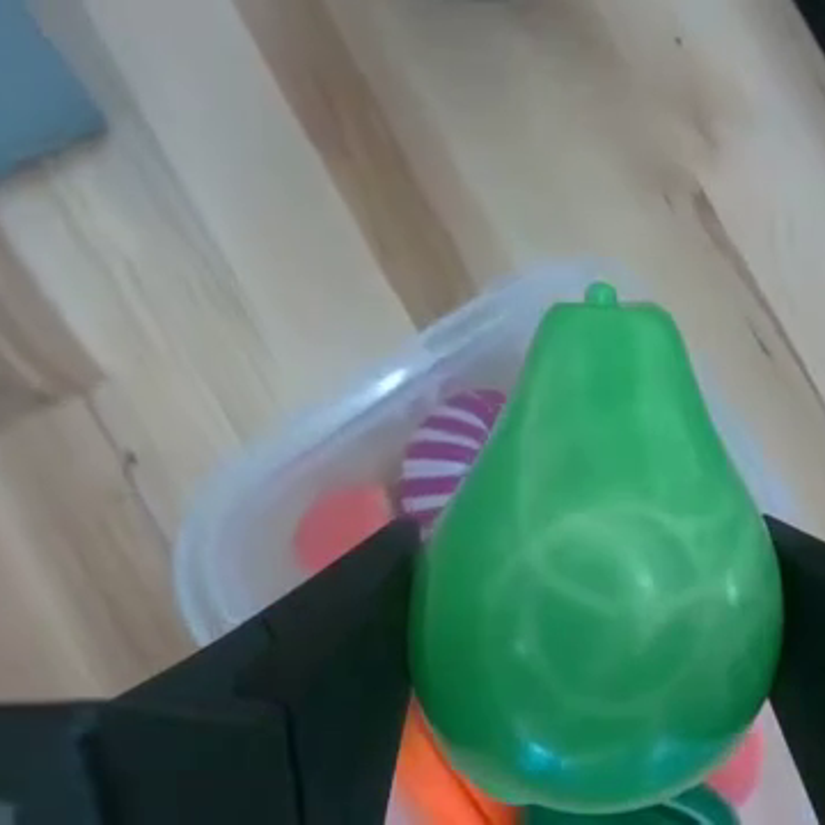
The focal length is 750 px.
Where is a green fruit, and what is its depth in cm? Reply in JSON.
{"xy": [594, 610], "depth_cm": 7.5}
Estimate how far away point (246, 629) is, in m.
0.071
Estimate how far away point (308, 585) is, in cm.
8.2
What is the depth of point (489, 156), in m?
0.271
